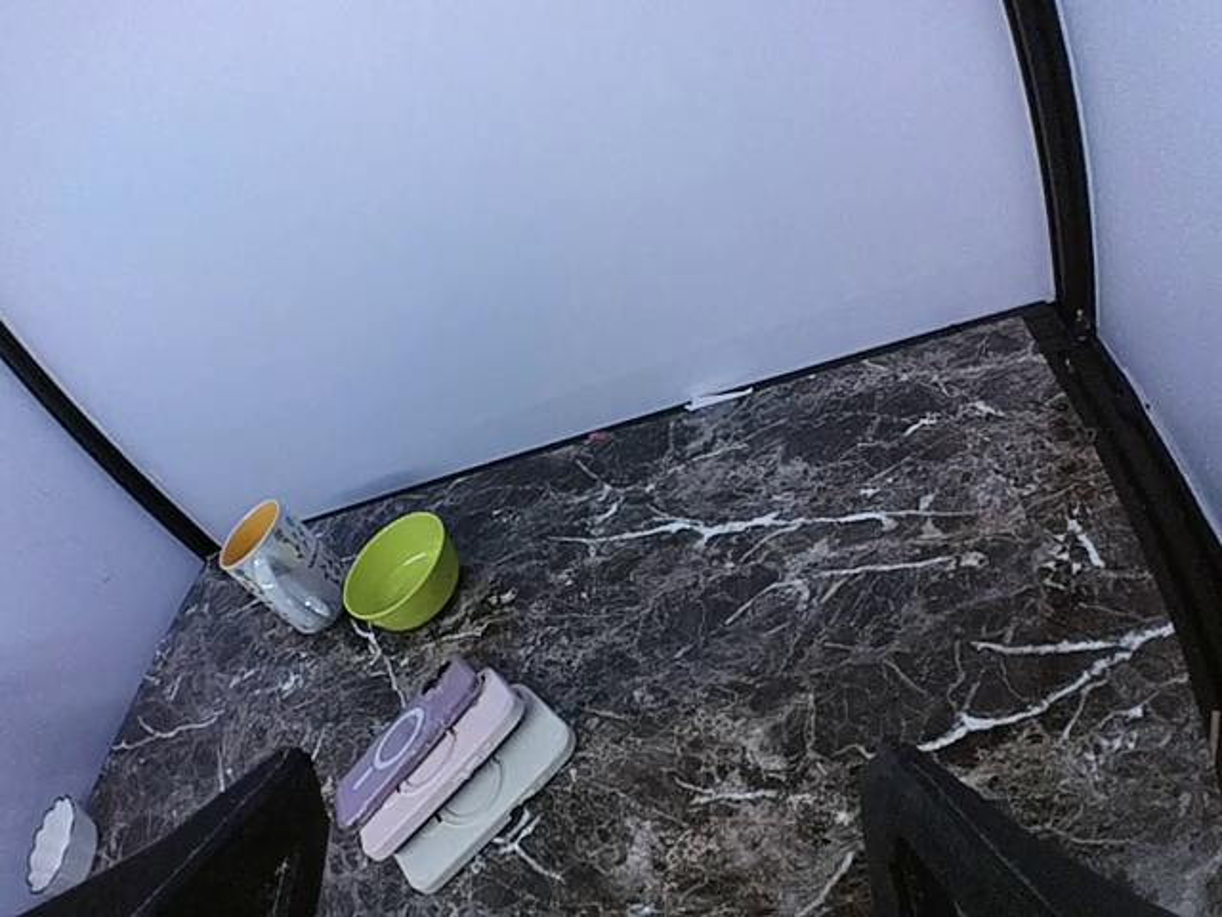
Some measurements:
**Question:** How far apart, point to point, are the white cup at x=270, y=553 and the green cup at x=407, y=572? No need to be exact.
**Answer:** 13 cm.

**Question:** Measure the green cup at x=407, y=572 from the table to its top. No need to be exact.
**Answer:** 5 cm.

